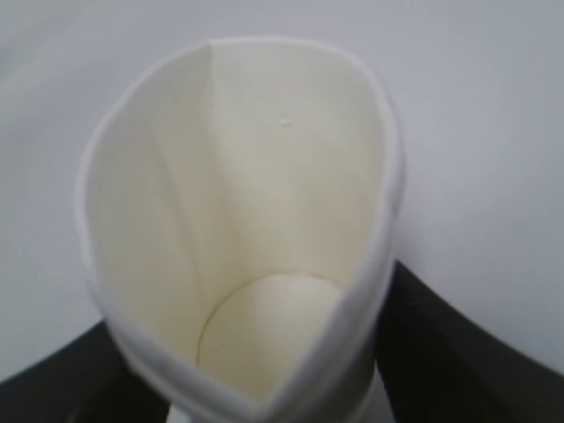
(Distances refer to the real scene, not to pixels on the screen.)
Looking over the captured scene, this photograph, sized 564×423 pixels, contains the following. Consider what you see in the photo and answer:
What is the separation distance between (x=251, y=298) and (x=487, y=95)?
160mm

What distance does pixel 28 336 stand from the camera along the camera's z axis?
0.159 metres

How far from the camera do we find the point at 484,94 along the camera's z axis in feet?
0.727

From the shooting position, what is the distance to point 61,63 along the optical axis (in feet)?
1.052

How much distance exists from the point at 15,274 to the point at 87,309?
42mm

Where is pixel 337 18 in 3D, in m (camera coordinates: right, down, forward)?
(0.040, -0.140, 0.311)

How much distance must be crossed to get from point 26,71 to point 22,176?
0.135 meters

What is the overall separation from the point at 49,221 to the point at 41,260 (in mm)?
24

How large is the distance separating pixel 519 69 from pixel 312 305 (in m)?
0.180

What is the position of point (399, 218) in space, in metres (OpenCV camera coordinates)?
(0.047, 0.003, 0.173)

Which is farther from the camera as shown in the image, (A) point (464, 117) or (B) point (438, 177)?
(A) point (464, 117)

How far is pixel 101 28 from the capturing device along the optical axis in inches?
14.07

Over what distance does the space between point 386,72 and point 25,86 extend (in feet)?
0.806

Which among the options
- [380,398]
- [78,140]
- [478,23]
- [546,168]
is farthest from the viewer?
[478,23]

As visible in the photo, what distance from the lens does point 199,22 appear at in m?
0.340

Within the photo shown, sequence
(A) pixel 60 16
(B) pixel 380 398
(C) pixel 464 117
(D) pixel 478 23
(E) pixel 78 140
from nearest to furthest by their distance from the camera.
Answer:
(B) pixel 380 398, (C) pixel 464 117, (E) pixel 78 140, (D) pixel 478 23, (A) pixel 60 16

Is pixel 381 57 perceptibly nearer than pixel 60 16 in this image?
Yes

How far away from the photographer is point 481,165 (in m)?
0.187

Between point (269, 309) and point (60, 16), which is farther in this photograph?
point (60, 16)

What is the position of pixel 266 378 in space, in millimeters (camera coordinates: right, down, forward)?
(-5, 53, 141)

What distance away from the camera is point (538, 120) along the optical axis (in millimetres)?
202

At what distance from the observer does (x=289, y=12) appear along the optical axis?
1.079 ft

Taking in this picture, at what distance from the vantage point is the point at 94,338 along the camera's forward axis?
0.084 metres
